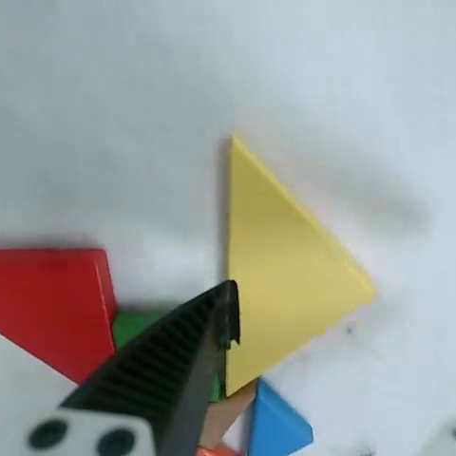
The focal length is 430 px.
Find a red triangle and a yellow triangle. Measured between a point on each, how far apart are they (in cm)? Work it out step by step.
Red triangle: pixel (36, 295), depth ≈ 15.3 cm
Yellow triangle: pixel (283, 257), depth ≈ 14.6 cm
Gap in the image plane ≈ 8.8 cm
Depth gap = 15.3 − 14.6 = 0.7 cm
Distance = √(gap in the image plane² + depth gap²) = √(8.8² + 0.7²) = 8.8 cm
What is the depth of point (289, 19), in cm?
12.1
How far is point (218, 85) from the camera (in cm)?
12.9
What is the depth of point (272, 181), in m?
0.14
